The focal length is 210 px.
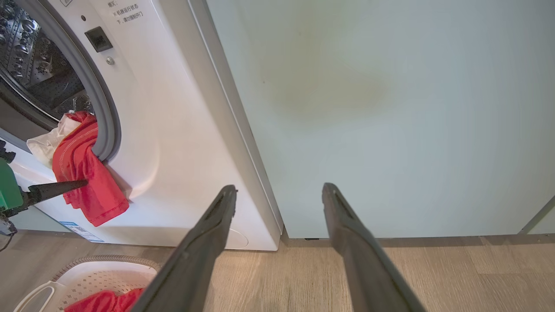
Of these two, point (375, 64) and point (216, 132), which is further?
point (216, 132)

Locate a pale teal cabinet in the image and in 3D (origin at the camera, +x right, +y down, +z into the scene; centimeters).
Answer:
(390,108), at (12.1, -5.3, 22.4)

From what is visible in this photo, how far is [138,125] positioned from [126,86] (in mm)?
61

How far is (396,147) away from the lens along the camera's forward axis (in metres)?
0.257

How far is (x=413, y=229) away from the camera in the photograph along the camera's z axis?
37.3cm

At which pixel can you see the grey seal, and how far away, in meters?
[106, 126], 0.304 meters

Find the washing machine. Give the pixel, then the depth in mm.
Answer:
[173,130], 272 mm

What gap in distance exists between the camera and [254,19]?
0.181 meters

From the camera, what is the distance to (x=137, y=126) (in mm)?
296

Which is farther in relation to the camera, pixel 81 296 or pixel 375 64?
pixel 81 296

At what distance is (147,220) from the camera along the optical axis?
1.515ft

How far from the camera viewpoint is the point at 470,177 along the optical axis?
275 millimetres

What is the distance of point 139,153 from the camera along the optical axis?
1.107ft

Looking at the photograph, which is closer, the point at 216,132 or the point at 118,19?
the point at 118,19

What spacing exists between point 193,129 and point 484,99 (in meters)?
0.322

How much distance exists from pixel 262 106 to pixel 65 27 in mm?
235

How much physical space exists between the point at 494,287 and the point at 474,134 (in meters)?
0.349

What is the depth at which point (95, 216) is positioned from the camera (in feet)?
1.206

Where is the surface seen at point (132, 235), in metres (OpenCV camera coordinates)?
(-0.368, 0.197, 0.535)

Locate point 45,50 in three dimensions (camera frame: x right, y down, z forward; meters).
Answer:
(-0.540, -0.254, 0.457)
